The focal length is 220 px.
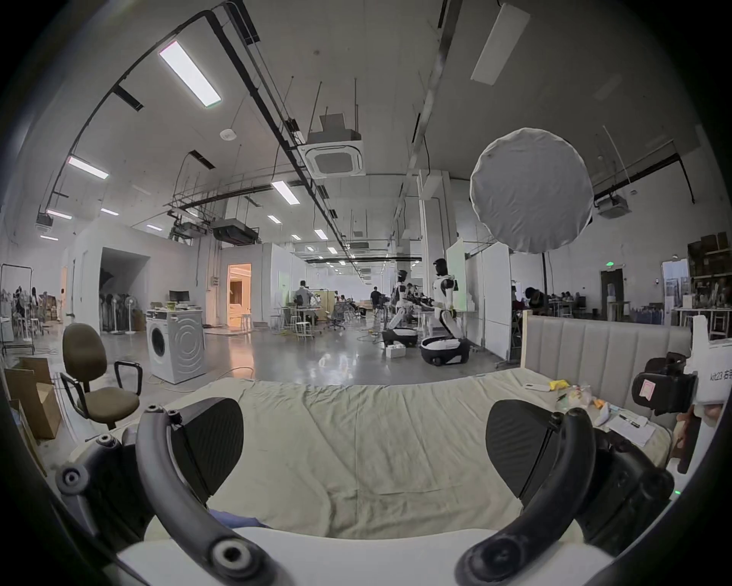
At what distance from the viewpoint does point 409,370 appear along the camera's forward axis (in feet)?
9.338

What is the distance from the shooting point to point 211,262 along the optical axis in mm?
6376

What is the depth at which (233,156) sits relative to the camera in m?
4.731

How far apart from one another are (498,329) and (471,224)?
5.213 metres

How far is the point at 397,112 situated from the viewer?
3848 millimetres

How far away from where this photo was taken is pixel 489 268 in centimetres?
318.8

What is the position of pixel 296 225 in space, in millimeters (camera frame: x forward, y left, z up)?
(7974, 2764, 2697)

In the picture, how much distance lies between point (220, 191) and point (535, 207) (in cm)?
852.2

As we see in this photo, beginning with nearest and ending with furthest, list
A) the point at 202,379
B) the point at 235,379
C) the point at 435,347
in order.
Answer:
the point at 235,379 → the point at 202,379 → the point at 435,347

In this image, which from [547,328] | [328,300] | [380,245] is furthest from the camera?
[380,245]

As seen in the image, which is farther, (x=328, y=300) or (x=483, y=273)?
(x=328, y=300)

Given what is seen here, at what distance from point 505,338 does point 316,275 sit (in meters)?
6.436

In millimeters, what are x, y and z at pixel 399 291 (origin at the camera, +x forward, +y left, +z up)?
(4269, -653, 45)

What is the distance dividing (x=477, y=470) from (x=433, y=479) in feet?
0.437

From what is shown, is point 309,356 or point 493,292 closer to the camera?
point 493,292

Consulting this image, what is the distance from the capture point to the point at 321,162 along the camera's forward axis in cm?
318.7

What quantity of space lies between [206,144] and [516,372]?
24.903ft

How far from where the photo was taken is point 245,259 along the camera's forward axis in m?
6.978

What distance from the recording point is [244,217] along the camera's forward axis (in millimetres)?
6691

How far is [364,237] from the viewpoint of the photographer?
8.331 metres

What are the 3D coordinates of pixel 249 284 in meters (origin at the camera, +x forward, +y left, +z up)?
(7.096, 4.208, 0.343)

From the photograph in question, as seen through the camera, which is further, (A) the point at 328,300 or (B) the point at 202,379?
(A) the point at 328,300

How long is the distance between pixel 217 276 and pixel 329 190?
17.152 feet
